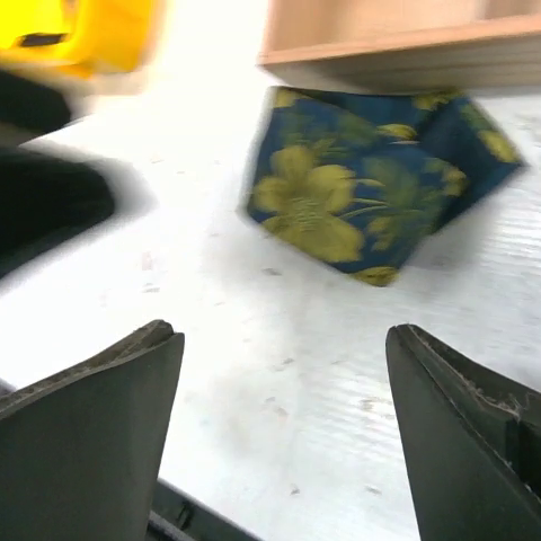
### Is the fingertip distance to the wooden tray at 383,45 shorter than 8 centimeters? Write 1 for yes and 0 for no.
0

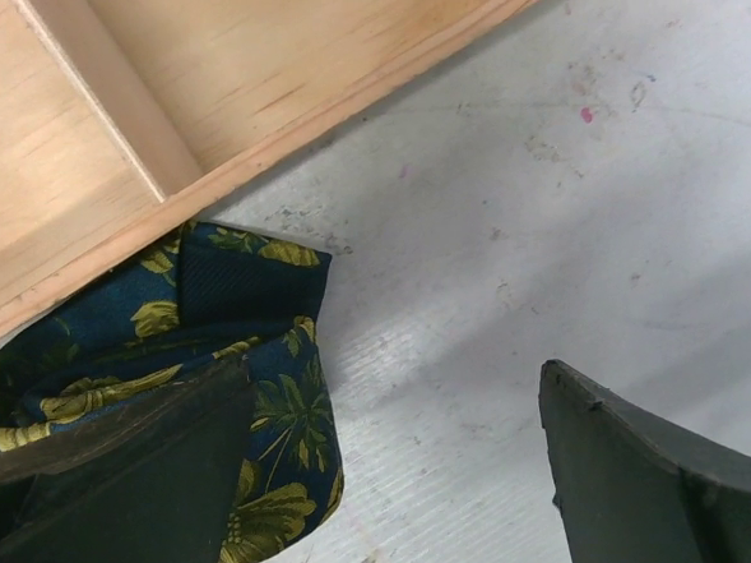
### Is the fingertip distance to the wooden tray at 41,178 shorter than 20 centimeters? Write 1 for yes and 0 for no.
1

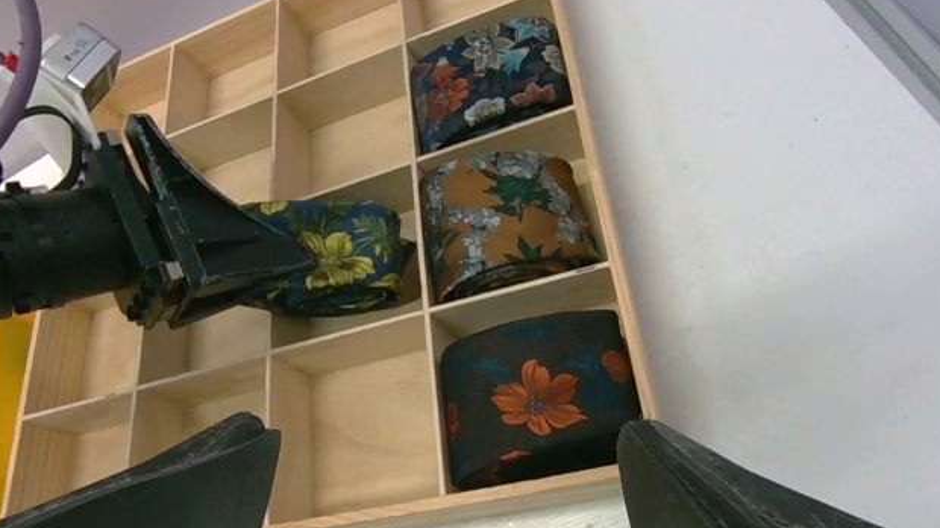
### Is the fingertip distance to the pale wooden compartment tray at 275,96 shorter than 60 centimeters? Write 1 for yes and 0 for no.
1

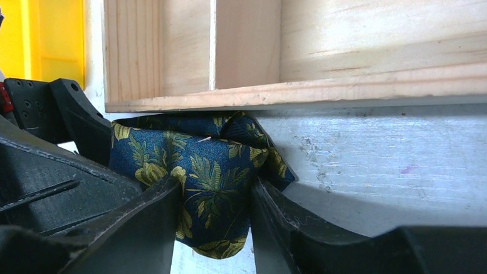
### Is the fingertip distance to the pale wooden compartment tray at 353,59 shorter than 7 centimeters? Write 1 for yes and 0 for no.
0

